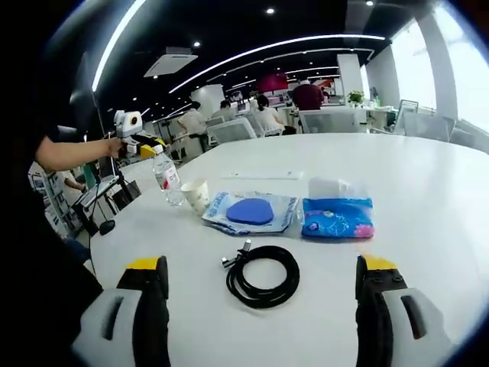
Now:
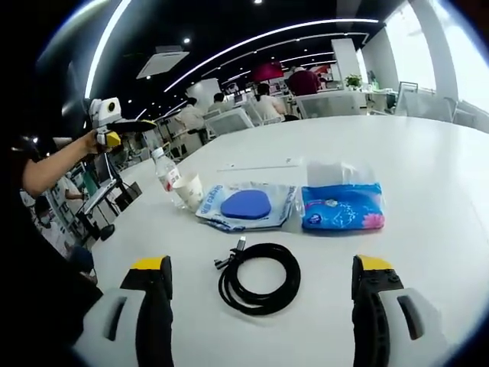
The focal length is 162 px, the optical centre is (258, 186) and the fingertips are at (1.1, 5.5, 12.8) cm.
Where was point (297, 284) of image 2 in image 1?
[297, 281]
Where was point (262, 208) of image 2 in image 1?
[265, 215]
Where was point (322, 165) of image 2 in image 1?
[323, 181]
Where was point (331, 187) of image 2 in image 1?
[328, 200]
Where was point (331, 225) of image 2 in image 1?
[327, 232]
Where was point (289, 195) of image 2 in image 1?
[290, 205]
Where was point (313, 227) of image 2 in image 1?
[311, 234]
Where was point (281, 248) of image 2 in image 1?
[283, 250]
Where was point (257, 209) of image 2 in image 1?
[260, 216]
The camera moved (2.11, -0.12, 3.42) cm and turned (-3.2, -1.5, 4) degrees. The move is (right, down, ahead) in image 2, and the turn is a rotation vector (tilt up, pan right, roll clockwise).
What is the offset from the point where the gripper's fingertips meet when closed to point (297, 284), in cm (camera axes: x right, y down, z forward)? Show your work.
Same point in image 1: (297, 281)
Lens distortion: significant, but it mostly cancels in the depth
With the camera's turn undone = (297, 281) rotated by (3.2, 1.5, -4) degrees = (306, 267)
Parallax in y = 267 - 284 = -17 px
Pixels from centre = 267 - 186 = 81 px
Depth = (focal length * move down - pixels from centre * move ahead) / parallax = (162 * (-0.12) - 81 * 3.42) / (-17) = (-19.44 - 277.02) / (-17) = -296.46 / (-17) = 17.4 cm
Right of the camera ~ 5.0 cm
Down from the camera ~ 12.3 cm
From the fingertips = (right, down, depth) - fingertips = (5.0, 12.3, 17.4) - (1.1, 5.5, 12.8) = (3.9, 6.8, 4.6) cm
Between the fingers? no
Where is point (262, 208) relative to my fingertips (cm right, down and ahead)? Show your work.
Same point in image 1: (265, 215)
Lens distortion: small
With the camera's turn undone = (265, 215) rotated by (3.2, 1.5, -4) degrees = (271, 205)
Parallax in x = 271 - 262 = 9 px, too small to triangulate
Depth by eye ~ 31.3 cm
Right of the camera = (x - centre x) * depth / focal length = (262 - 258) * 31.3 / 162 = 0.8 cm
Down from the camera = (y - centre y) * depth / focal length = (208 - 186) * 31.3 / 162 = 4.3 cm
From the fingertips = (right, down, depth) - fingertips = (0.8, 4.3, 31.3) - (1.1, 5.5, 12.8) = (-0.3, -1.2, 18.5) cm
Between the fingers? no
